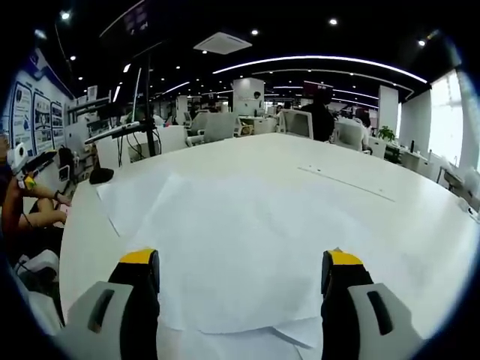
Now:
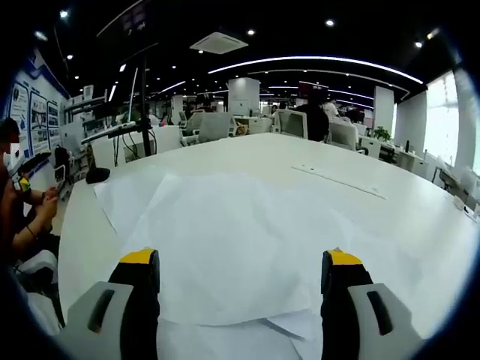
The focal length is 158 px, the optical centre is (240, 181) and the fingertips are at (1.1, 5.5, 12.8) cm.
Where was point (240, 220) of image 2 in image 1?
[245, 223]
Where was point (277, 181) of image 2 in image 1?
[284, 182]
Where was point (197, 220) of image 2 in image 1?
[201, 221]
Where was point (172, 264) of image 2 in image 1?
[174, 265]
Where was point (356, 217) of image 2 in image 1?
[362, 219]
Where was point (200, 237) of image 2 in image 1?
[204, 239]
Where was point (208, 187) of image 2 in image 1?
[213, 188]
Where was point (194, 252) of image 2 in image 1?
[198, 254]
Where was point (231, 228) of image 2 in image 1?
[235, 230]
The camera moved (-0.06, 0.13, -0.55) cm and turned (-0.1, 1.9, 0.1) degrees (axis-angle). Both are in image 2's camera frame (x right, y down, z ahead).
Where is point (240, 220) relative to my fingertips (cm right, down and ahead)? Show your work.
In image 1: (245, 223)
Lens distortion: small
With the camera's turn undone = (245, 223) rotated by (0.1, -1.9, -0.1) degrees = (240, 223)
Parallax in y = 223 − 220 = 3 px, too small to triangulate
Estimated depth ≈ 22.0 cm
Right of the camera = (x − centre x) × depth / focal length = (240 − 240) × 22.0 / 158 = 0.0 cm
Down from the camera = (y − centre y) × depth / focal length = (220 − 181) × 22.0 / 158 = 5.4 cm
Offset = (right, down, depth) − fingertips = (0.0, 5.4, 22.0) − (1.1, 5.5, 12.8) = (-1.1, -0.1, 9.2) cm
Would the fingertips close on that exact spot? no
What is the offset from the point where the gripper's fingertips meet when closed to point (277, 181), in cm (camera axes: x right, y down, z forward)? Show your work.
In image 1: (284, 182)
Lens distortion: small
With the camera's turn undone = (284, 182) rotated by (0.1, -1.9, -0.1) degrees = (278, 182)
Parallax in x = 278 − 277 = 1 px, too small to triangulate
Estimated depth ≈ 34.2 cm
Right of the camera ≈ 8.3 cm
Down from the camera ≈ 0.0 cm
Offset = (right, down, depth) − fingertips = (8.3, 0.0, 34.2) − (1.1, 5.5, 12.8) = (7.2, -5.5, 21.4) cm
Would the fingertips close on that exact spot? no
